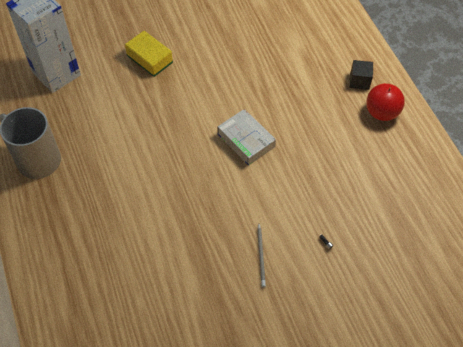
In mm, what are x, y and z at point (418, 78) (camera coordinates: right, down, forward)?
(638, -325, 2269)

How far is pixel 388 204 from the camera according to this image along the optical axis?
1.23 m

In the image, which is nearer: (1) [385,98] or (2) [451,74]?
(1) [385,98]

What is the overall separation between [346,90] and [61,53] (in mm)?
577

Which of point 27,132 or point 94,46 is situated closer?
point 27,132

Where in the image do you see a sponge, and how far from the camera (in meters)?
[149, 53], 1.369 meters

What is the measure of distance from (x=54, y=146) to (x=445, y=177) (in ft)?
2.42

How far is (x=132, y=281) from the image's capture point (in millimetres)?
1148

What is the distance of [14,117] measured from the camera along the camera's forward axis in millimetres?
1206

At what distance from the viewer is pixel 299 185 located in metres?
1.25

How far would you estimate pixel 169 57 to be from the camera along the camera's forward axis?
1381mm

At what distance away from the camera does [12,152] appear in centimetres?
118.6

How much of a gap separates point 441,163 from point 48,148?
2.429ft

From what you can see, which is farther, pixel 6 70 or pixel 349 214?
pixel 6 70

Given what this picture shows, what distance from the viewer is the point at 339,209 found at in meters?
1.22

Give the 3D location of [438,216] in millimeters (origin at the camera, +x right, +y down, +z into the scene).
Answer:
(380, 79, 1218)

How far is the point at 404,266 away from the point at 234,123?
16.28 inches

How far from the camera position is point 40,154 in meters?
1.20

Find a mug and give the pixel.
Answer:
[35, 152]
